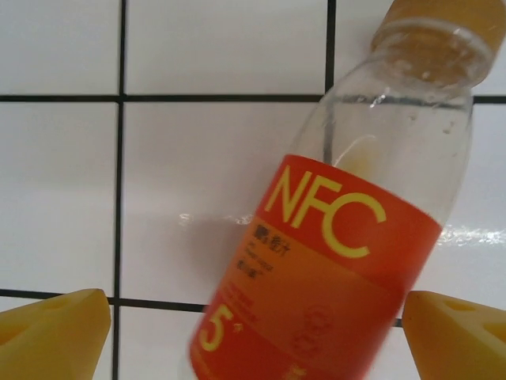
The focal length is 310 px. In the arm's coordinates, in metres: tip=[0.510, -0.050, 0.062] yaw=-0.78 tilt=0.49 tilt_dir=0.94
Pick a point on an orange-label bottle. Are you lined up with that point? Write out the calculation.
Orange-label bottle: at (333, 252)
Spot straight below the gripper: (256, 305)
Error right in the picture: about 0.021 m
Error up in the picture: about 0.018 m
Picture right, in the arm's axes = (cos(yaw), sin(yaw)) = (cos(-0.78), sin(-0.78)) = (0.711, -0.703)
Picture up, in the arm's axes = (-sin(yaw), cos(yaw)) = (0.703, 0.711)
Move = error right * picture right + error up * picture up = 0.021 * (0.711, -0.703) + 0.018 * (0.703, 0.711) = (0.028, -0.002) m
New position = tip + move = (0.510, -0.050) + (0.028, -0.002) = (0.538, -0.052) m
Length of the move = sqrt(0.028^2 + (-0.002)^2) = 0.028 m
Lined up (within 0.02 m)? 0.028 >= 0.02, so no
